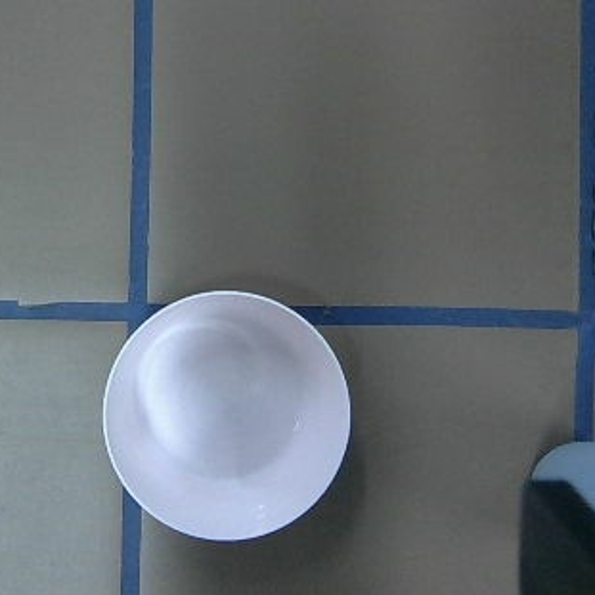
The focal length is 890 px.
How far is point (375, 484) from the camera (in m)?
0.47
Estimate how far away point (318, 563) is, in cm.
46.9
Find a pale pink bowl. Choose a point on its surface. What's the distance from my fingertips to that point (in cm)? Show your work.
Where the fingertips would meet: at (244, 505), depth ≈ 16.0 cm
Pale pink bowl: at (226, 414), depth ≈ 47.1 cm
Forward = object depth - fingertip depth = 47.1 - 16.0 = 31.1 cm
Right of the fingertips ≈ 1.5 cm
Down from the fingertips ≈ 6.3 cm
Straight-line distance = √(forward² + right² + down²) = √(31.1² + 1.5² + 6.3²) = 31.8 cm
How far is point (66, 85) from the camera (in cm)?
48.0
